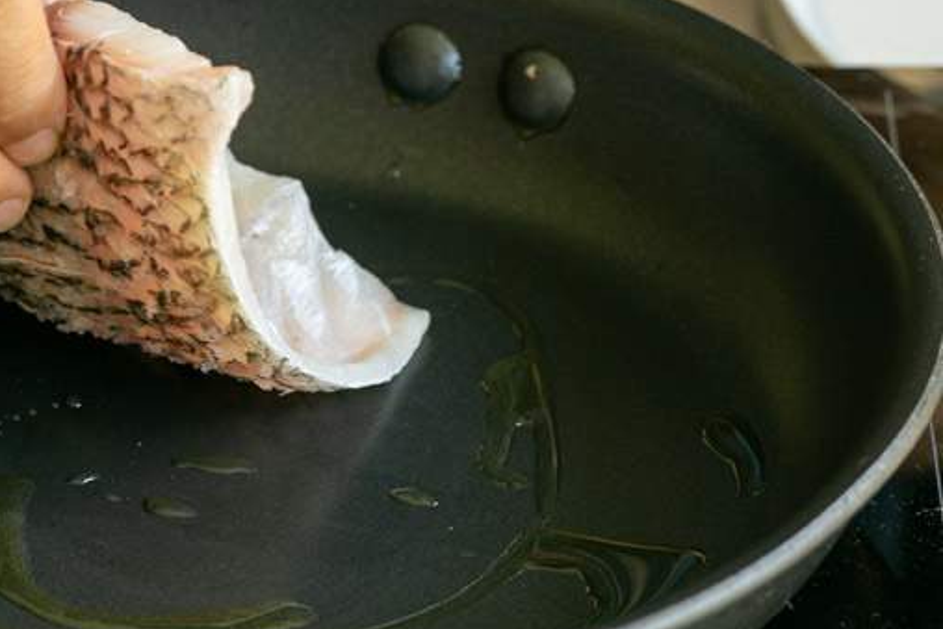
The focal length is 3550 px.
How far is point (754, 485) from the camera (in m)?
0.648
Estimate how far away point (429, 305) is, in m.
0.702
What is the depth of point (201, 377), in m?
0.684
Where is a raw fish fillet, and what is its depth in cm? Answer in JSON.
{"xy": [179, 229], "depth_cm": 65.1}
